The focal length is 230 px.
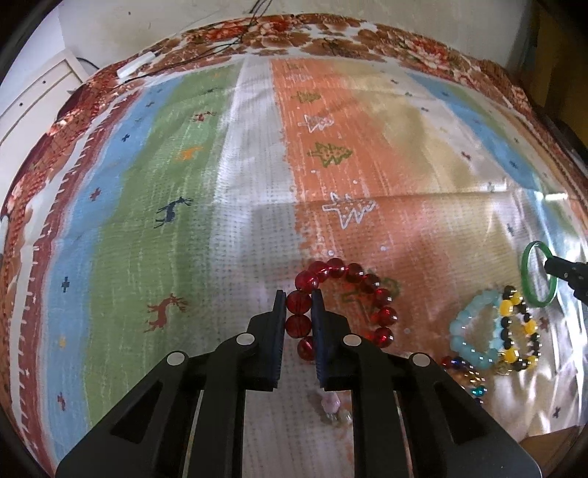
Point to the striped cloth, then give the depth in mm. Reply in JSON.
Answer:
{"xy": [183, 183], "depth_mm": 181}

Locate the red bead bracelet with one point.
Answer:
(382,294)

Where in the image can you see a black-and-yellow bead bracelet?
(515, 324)

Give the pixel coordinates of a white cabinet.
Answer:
(33, 99)

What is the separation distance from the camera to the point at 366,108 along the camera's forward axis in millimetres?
258

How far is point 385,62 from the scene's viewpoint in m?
0.413

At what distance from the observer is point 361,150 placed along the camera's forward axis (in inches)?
8.28

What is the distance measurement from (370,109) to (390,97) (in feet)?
0.253

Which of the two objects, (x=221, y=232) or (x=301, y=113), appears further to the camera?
(x=301, y=113)

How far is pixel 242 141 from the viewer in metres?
0.214

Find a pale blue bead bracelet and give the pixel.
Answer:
[467,331]

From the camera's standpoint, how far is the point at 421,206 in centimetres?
17.6

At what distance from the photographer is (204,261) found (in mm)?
145

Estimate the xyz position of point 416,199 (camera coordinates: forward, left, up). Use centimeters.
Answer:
(17.9, -10.5, 3.9)

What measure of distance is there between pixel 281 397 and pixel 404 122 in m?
0.321

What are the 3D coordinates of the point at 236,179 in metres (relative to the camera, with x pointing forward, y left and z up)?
(0.185, 0.053, 0.054)

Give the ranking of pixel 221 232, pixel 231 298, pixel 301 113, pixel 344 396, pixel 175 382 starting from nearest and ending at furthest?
pixel 175 382, pixel 344 396, pixel 231 298, pixel 221 232, pixel 301 113

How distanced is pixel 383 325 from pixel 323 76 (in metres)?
0.386

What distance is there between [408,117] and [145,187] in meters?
0.337

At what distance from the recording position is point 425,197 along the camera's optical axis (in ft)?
0.593

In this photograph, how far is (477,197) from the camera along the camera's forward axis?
0.184 meters

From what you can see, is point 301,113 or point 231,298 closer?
point 231,298
